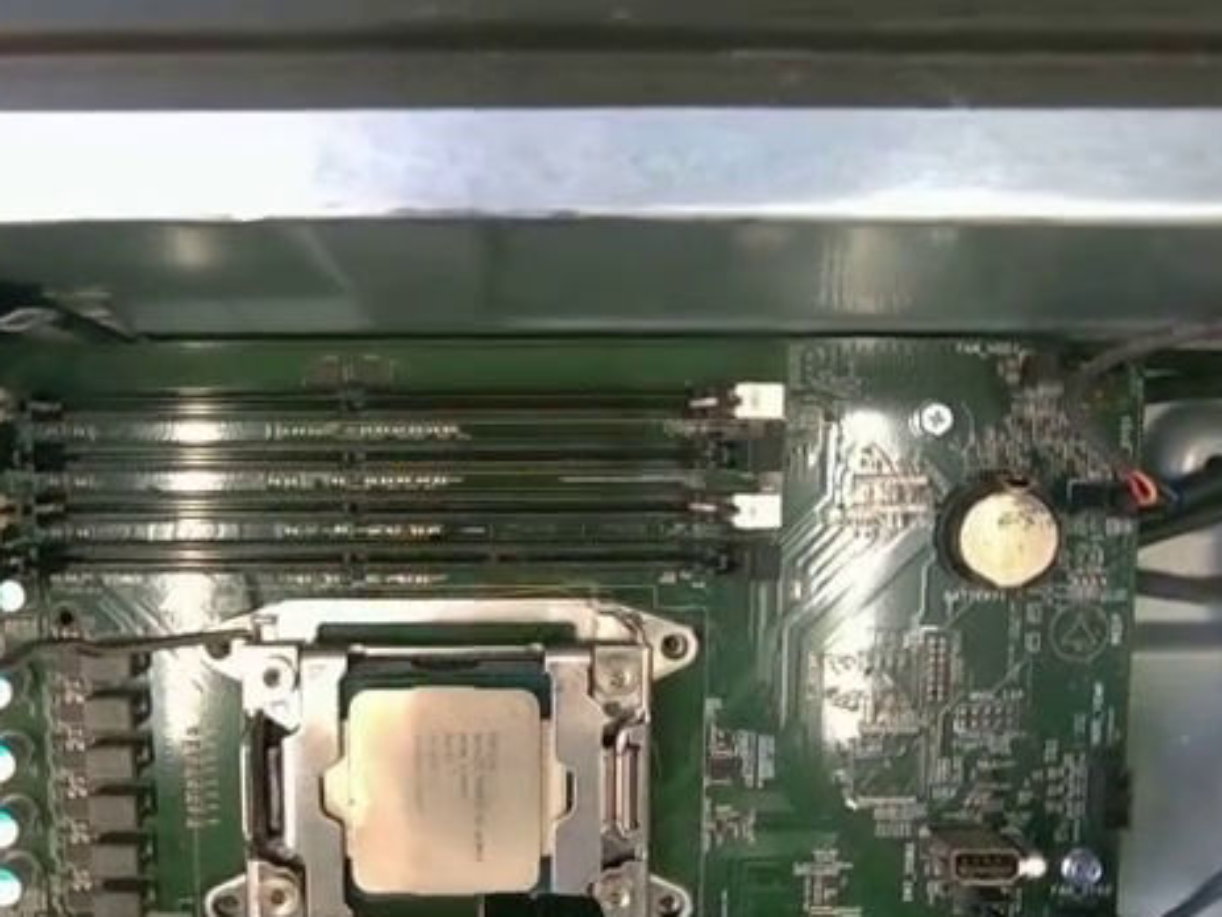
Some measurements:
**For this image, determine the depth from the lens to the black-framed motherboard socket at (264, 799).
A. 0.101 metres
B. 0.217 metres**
B. 0.217 metres

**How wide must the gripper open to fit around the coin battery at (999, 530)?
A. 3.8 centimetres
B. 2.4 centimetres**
B. 2.4 centimetres

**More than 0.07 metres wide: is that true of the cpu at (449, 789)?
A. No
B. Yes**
A. No

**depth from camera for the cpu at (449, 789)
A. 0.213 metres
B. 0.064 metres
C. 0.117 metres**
A. 0.213 metres

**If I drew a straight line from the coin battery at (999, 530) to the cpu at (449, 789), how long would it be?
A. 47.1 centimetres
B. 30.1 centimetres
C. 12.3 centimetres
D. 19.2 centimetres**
C. 12.3 centimetres

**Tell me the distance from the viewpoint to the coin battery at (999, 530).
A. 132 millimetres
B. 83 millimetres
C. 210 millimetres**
C. 210 millimetres

